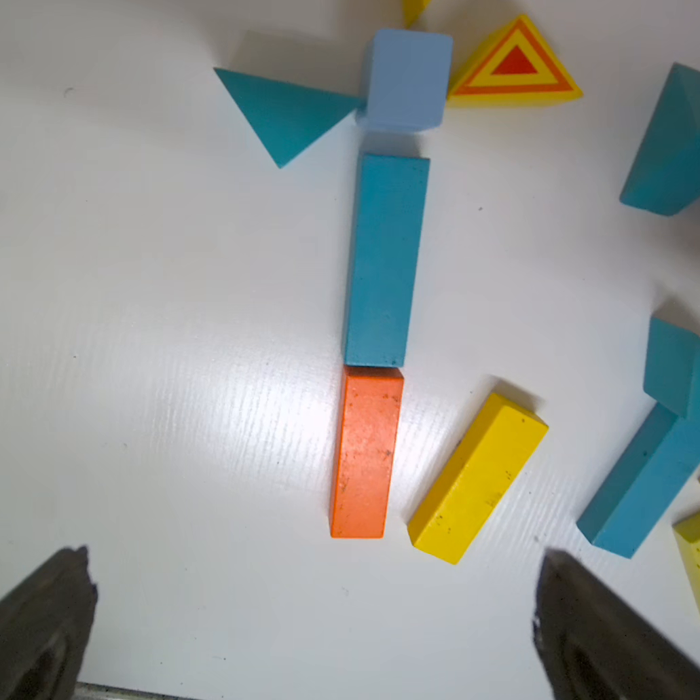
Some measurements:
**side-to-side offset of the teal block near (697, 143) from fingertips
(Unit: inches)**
Right 6.2 in.

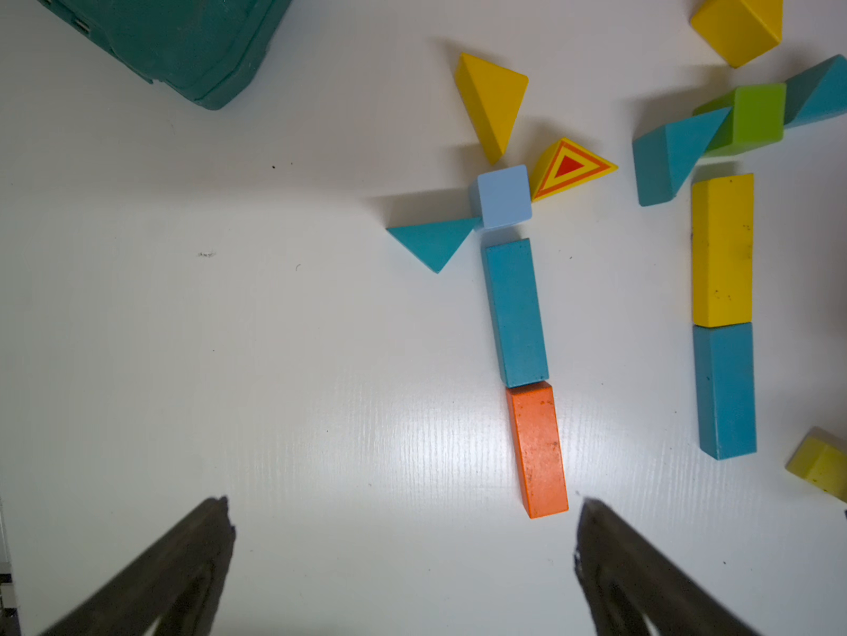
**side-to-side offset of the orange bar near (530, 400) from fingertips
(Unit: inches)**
Right 3.4 in.

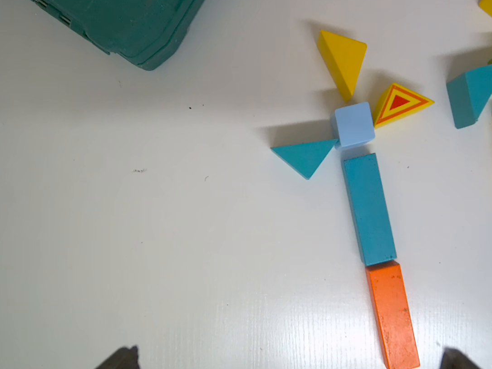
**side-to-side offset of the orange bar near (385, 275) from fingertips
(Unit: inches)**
Right 3.3 in.

